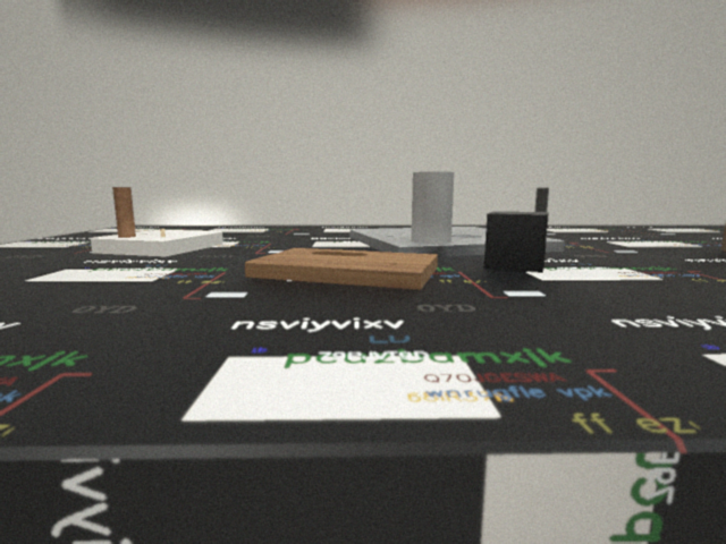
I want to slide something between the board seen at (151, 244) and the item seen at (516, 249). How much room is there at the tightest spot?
26.9 centimeters
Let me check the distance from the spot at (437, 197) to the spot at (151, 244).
25.5 centimeters
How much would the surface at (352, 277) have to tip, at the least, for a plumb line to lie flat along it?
0°
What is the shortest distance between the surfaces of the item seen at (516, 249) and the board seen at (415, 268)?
3.4 centimeters
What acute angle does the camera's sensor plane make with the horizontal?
79°
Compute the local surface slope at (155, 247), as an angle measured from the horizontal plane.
90°
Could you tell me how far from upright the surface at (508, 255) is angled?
0°
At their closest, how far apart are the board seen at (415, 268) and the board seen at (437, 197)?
3.4 centimeters
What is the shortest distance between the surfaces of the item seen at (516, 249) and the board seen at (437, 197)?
3.0 centimeters
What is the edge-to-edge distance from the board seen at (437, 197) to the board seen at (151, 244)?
14.8 centimeters
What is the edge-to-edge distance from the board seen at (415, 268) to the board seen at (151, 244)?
11.6 centimeters
